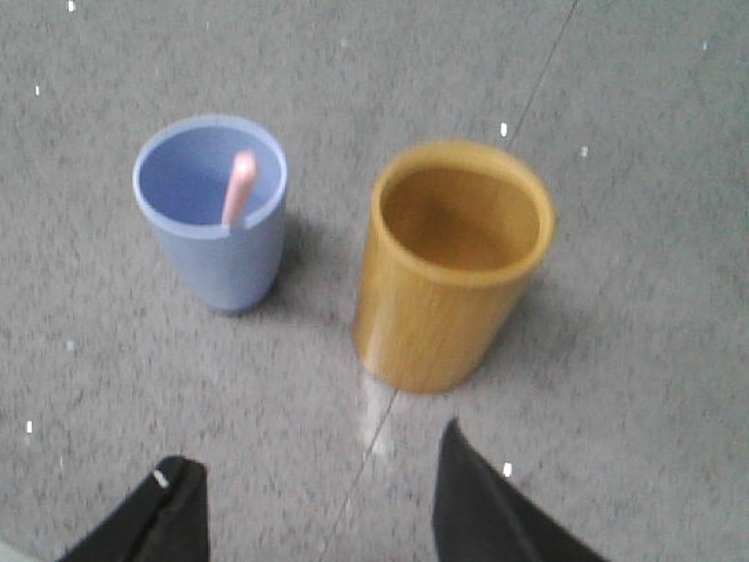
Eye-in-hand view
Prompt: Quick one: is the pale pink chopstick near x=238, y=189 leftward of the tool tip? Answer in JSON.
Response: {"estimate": true}

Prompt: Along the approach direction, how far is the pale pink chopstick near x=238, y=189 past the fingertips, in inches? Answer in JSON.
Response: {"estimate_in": 6.0}

